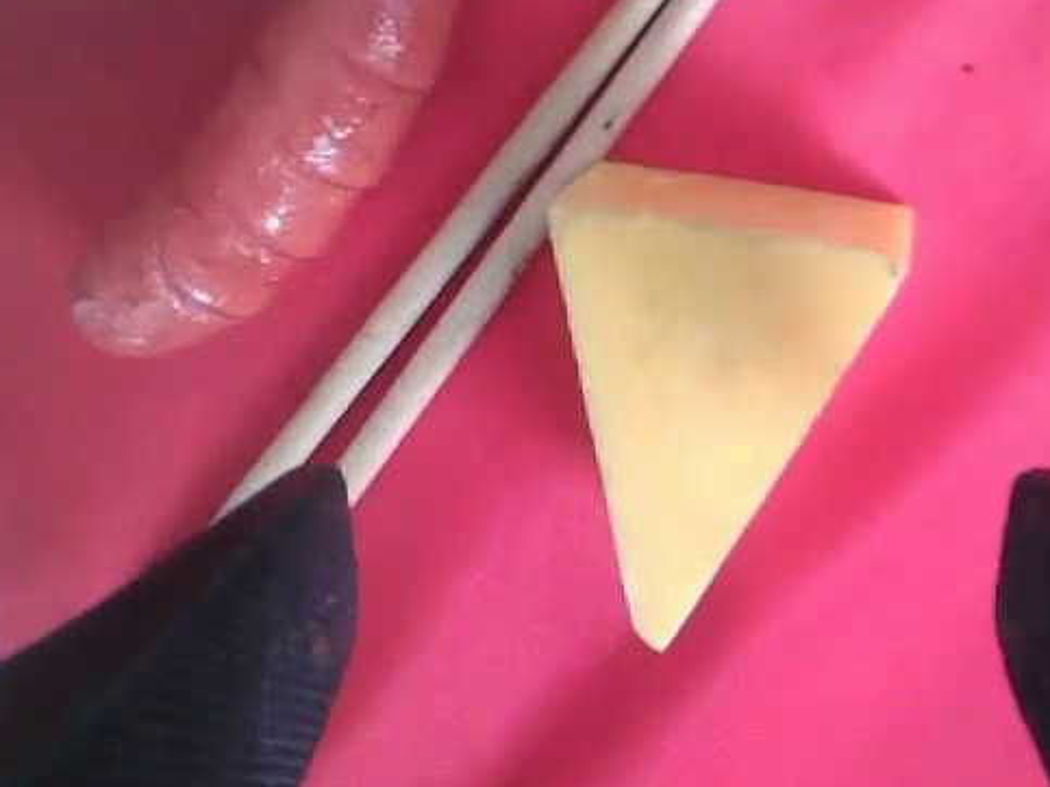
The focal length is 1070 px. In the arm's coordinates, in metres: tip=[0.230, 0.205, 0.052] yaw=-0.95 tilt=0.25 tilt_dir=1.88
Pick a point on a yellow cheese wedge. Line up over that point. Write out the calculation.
Yellow cheese wedge: pixel (725, 298)
Where the gripper would land: (721, 415)
Offset right in the picture ~ -0.001 m
Offset up in the picture ~ 0.016 m
Picture right, in the arm's axes = (cos(yaw), sin(yaw)) = (cos(-0.95), sin(-0.95)) = (0.582, -0.813)
Picture up, in the arm's axes = (-sin(yaw), cos(yaw)) = (0.813, 0.582)
Move = offset right * picture right + offset up * picture up = -0.001 * (0.582, -0.813) + 0.016 * (0.813, 0.582) = (0.012, 0.010) m
New position = tip + move = (0.230, 0.205) + (0.012, 0.010) = (0.242, 0.215) m
Length of the move = sqrt(0.012**2 + 0.010**2) = 0.016 m
Lined up to begin with (within 0.02 m)? 0.016 < 0.02, so yes
